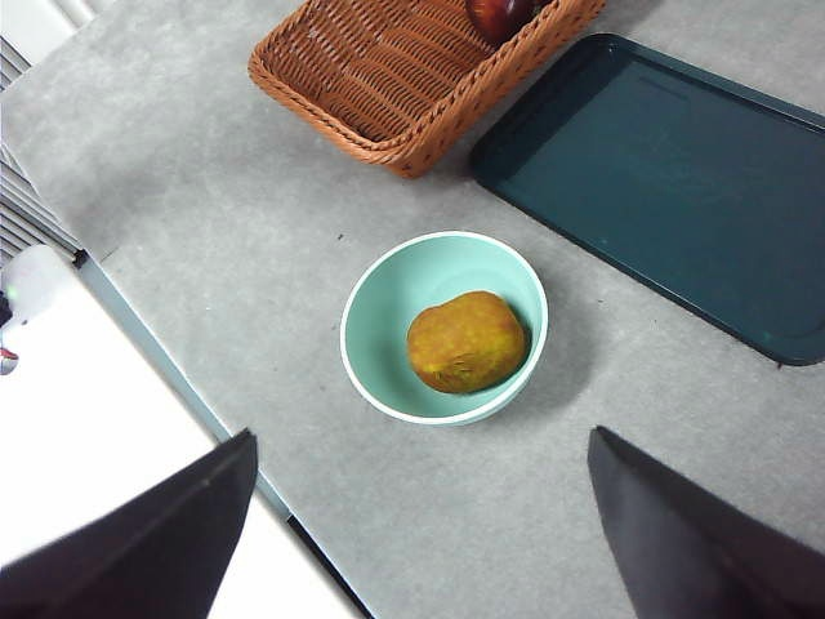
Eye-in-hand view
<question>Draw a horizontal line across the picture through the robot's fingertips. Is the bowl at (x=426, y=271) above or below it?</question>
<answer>above</answer>
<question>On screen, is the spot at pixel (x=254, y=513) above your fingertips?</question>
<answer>no</answer>
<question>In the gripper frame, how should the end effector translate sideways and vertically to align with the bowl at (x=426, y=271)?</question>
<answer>0.1 inches right and 1.7 inches down</answer>
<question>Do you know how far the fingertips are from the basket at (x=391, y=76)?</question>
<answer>17.2 inches</answer>
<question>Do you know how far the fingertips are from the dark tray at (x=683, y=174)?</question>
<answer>13.4 inches</answer>
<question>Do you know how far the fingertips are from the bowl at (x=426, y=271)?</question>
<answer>10.2 inches</answer>
